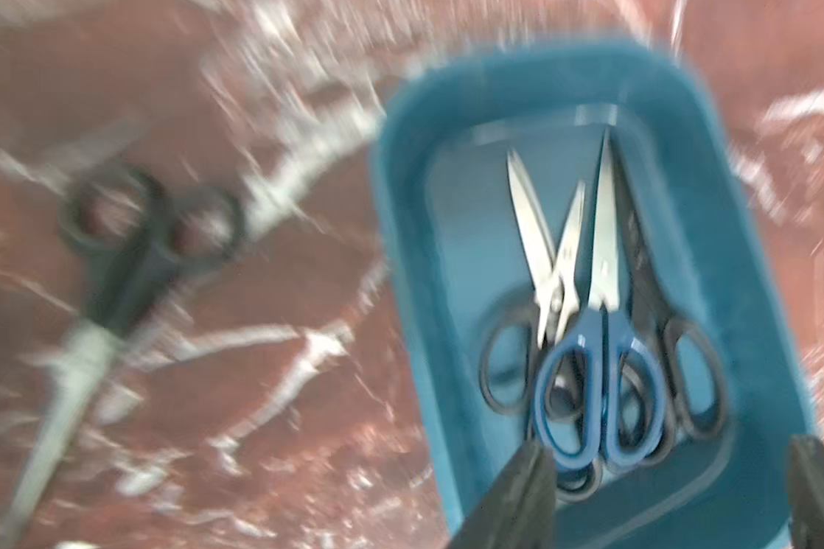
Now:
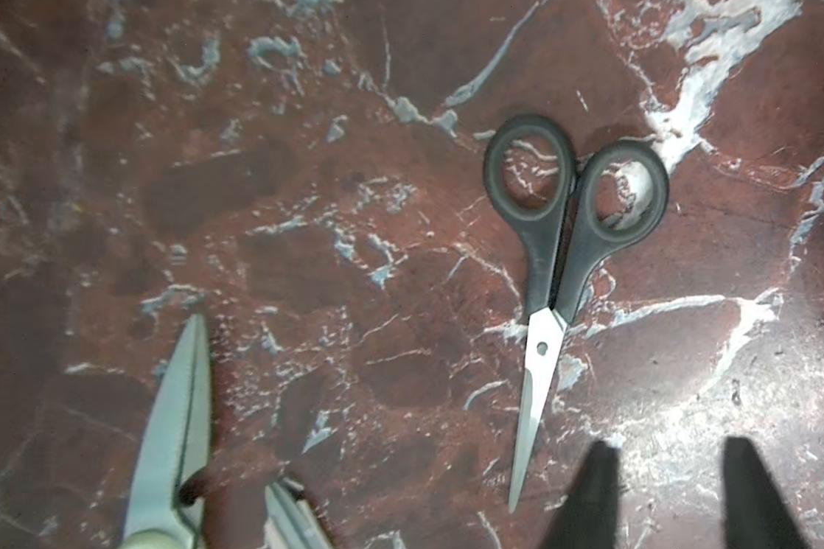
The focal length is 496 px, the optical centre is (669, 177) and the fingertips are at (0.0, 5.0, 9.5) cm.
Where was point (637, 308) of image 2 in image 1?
[204, 339]
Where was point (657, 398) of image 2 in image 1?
[209, 428]
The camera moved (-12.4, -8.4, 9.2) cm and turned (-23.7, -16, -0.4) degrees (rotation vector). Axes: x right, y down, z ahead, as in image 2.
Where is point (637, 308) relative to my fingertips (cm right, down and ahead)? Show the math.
In image 1: (204, 339)
Lens distortion: small
With the camera's turn undone = (204, 339) rotated by (23.7, 16, 0.4) degrees = (426, 116)
Parallax in x = 426 - 637 = -211 px
Pixels from centre = 426 - 669 = -243 px
Depth = (focal length · move right - pixels from centre · move ahead) / parallax = (496 · (-12.4) - (-243) · 9.2) / (-211) = (-6150.4 - (-2235.6)) / (-211) = -3914.8 / (-211) = 18.6 cm
Right of the camera ≈ -1.2 cm
Down from the camera ≈ 4.6 cm
Offset = (right, down, depth) - fingertips = (-1.2, 4.6, 18.6) - (0.0, 5.0, 9.5) = (-1.2, -0.4, 9.1) cm
Between the fingers? no
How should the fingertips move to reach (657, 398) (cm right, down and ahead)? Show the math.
In image 1: (209, 428)
Lens distortion: small
With the camera's turn undone = (209, 428) rotated by (23.7, 16, 0.4) degrees = (446, 180)
Parallax in y = 180 - 398 = -218 px
Pixels from centre = 180 - 177 = 3 px
Depth = (focal length · move down - pixels from centre · move ahead) / parallax = (496 · (-8.4) - 3 · 9.2) / (-218) = (-4166.4 - 27.6) / (-218) = -4194 / (-218) = 19.2 cm
Right of the camera ≈ -0.5 cm
Down from the camera ≈ 8.1 cm
Offset = (right, down, depth) - fingertips = (-0.5, 8.1, 19.2) - (0.0, 5.0, 9.5) = (-0.5, 3.1, 9.7) cm
Between the fingers? no
